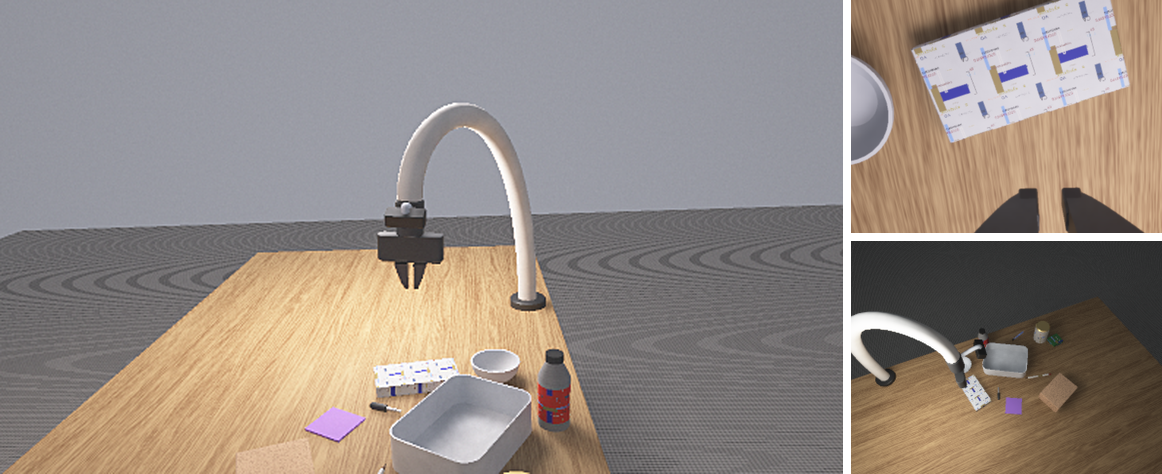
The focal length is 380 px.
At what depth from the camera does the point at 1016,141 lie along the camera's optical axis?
0.355 meters

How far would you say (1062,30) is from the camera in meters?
0.303

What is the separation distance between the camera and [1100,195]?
0.372 m

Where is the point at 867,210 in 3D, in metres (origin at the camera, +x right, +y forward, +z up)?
(-0.134, 0.378, -0.091)

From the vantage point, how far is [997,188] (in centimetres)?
37.0

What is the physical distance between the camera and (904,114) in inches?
13.68

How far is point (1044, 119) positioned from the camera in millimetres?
348

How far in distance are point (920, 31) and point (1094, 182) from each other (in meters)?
0.210

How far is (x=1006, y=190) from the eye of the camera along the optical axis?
0.371 meters

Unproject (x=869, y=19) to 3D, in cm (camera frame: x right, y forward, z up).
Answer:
(-11.1, 32.3, 7.8)

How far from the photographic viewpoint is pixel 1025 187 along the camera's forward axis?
370 mm

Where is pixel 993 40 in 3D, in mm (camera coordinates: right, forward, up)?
(-10, 305, 60)

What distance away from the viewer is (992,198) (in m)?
0.374
